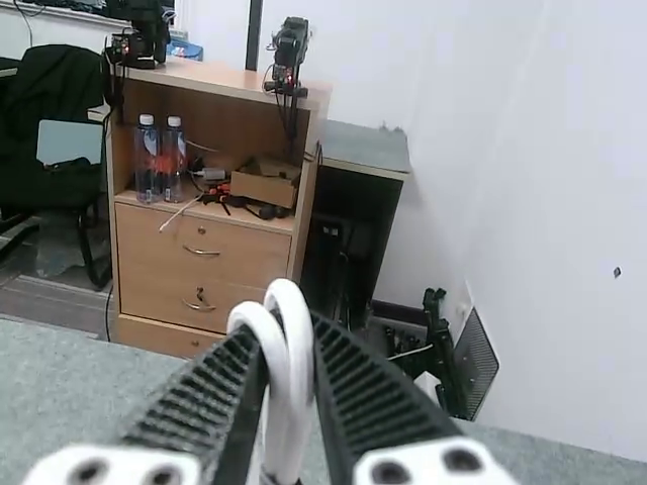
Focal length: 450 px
### Is it the white wall at 566,202 or the wooden drawer cabinet at 203,254 that's closer to the camera?
The white wall.

### checking depth order, the point at 82,244 or the point at 199,229 nearer the camera?
The point at 199,229.

### Depth-wise, the point at 545,125 or the point at 614,240: which comes first?
The point at 614,240.

